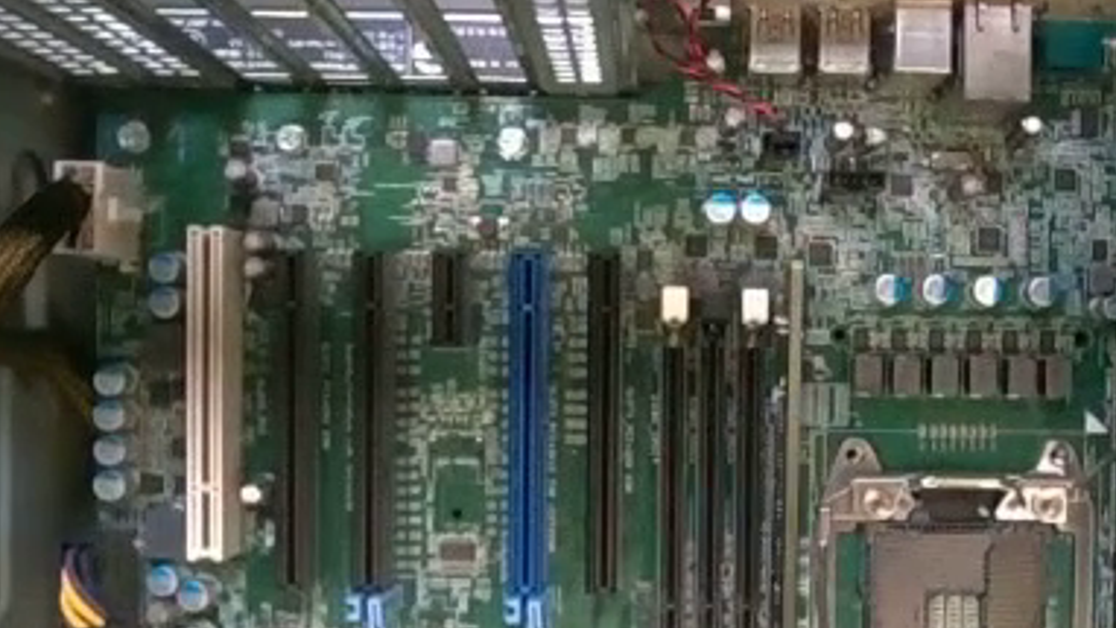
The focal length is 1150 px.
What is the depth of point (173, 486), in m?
0.307
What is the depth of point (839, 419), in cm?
31.3
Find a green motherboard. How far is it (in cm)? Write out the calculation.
Position in the image: (576, 351)
Endpoints: (114, 538), (1110, 458)
Span in pixels = sqrt((1110 - 114)^2 + (538 - 458)^2) = 999 px
Real span: about 26.9 cm
Distance from the camera = focal length * real span / span in pixels = 1150 * 26.9 / 999 = 31.0 cm
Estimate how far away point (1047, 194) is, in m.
0.314
